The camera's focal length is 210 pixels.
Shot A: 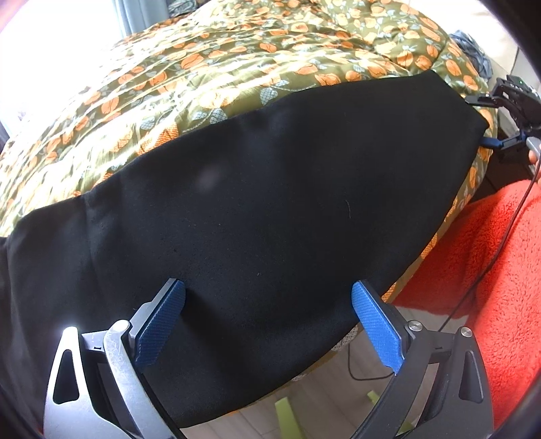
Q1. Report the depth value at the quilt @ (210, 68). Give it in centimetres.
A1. 24.1 centimeters or so.

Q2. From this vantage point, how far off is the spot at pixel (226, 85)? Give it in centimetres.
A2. It's about 19.1 centimeters away.

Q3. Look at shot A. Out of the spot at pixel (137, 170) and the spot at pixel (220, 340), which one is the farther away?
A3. The spot at pixel (137, 170) is deeper.

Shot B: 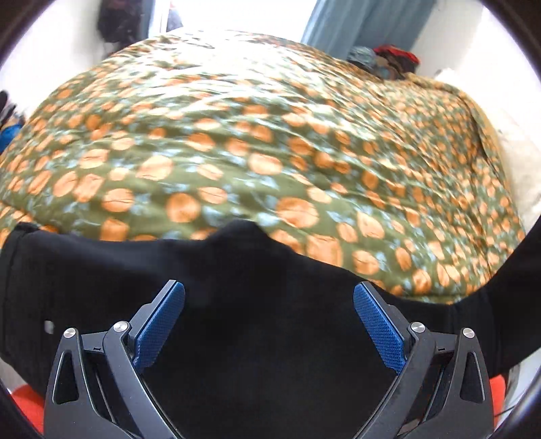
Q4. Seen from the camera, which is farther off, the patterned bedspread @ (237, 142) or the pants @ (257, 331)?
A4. The patterned bedspread.

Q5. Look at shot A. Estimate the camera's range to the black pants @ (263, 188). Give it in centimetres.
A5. Its depth is about 12.4 centimeters.

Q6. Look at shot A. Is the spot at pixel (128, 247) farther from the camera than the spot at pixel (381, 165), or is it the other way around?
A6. The spot at pixel (381, 165) is further away.

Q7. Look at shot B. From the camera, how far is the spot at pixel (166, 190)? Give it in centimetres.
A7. Its depth is about 21.3 centimeters.

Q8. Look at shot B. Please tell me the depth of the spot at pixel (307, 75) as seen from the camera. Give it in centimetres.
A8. Its depth is about 61.0 centimeters.

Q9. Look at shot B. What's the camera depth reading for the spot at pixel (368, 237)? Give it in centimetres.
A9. I'd estimate 25.8 centimeters.

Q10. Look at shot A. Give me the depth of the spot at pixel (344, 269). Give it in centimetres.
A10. The depth is 10.8 centimeters.

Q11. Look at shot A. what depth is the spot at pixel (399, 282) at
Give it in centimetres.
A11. The spot at pixel (399, 282) sits about 11.1 centimeters away.

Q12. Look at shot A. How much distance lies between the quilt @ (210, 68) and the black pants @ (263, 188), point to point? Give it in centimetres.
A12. Estimated: 25.8 centimeters.

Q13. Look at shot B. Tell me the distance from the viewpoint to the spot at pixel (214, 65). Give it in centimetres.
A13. 47.1 centimeters, roughly.

